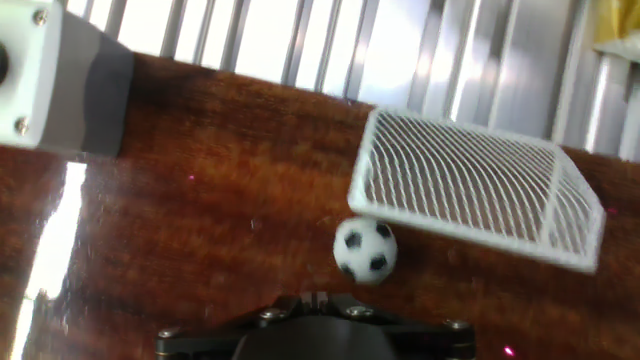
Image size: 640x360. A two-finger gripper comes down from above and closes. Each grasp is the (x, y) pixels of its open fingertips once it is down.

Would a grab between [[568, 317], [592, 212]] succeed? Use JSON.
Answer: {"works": false, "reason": "finger_hits_object"}

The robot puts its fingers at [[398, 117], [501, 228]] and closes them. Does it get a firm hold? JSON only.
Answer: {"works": false, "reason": "finger_hits_object"}

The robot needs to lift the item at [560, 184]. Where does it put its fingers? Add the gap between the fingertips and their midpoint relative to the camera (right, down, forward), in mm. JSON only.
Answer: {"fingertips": [[453, 256], [487, 104]], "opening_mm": 81, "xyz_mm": [77, 2, 235]}

